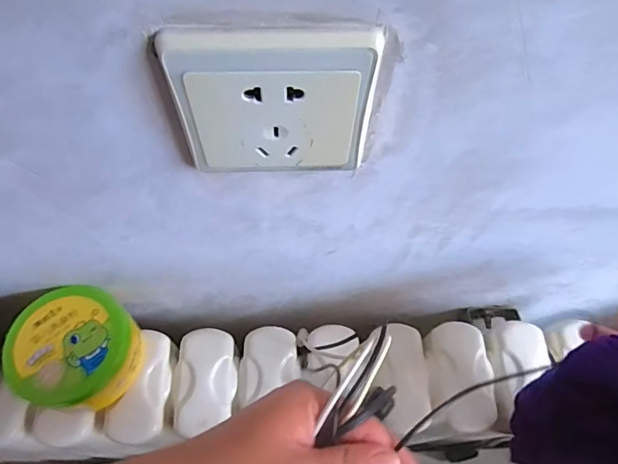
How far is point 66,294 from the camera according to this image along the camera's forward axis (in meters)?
0.387

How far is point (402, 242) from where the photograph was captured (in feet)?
1.133

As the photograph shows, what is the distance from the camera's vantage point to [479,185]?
27.7 centimetres

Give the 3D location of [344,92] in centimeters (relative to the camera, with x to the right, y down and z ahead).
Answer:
(1.4, -5.7, 19.3)

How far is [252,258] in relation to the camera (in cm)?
36.2

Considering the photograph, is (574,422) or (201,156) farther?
(574,422)

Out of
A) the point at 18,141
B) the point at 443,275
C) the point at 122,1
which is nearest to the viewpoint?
the point at 122,1

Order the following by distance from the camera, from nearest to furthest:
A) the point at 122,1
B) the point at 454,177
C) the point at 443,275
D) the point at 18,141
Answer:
the point at 122,1, the point at 18,141, the point at 454,177, the point at 443,275

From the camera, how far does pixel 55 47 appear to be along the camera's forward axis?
174mm

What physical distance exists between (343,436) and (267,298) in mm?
208

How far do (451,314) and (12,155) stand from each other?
0.432 metres

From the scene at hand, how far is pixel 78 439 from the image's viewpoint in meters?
0.399

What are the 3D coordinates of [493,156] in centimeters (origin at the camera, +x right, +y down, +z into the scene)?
(9.9, -4.0, 25.2)

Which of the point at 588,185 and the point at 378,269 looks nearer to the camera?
the point at 588,185

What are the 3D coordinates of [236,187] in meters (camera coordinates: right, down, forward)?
(-0.042, -0.026, 0.272)

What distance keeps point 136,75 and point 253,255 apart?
18.2 centimetres

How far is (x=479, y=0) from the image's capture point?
0.544 ft

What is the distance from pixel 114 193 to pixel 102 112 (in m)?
0.074

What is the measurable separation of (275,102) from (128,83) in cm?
6.2

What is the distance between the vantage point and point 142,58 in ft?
0.607

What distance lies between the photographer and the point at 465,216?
31.3 cm

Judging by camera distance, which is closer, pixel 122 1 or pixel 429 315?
pixel 122 1

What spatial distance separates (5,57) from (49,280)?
0.249 m
